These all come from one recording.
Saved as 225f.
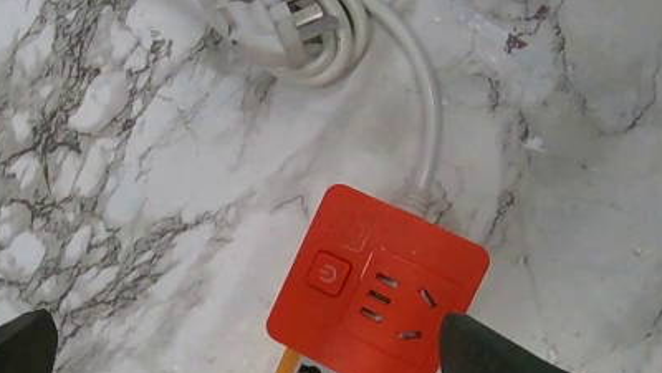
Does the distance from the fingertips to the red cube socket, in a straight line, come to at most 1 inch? no
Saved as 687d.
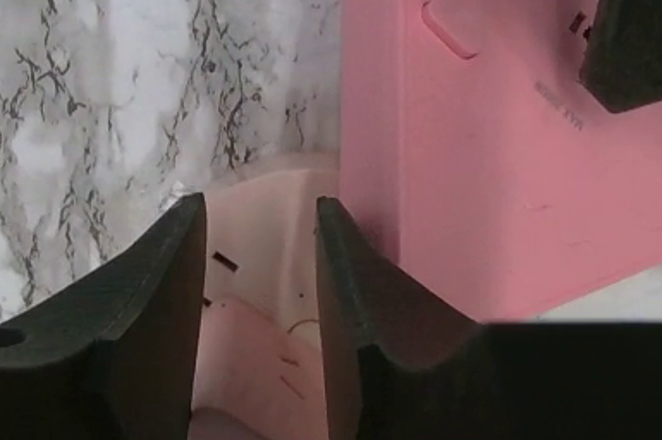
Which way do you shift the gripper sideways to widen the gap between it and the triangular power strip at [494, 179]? left
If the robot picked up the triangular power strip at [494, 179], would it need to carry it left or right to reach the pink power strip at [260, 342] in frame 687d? left
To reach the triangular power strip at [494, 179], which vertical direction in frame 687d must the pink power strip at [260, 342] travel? up
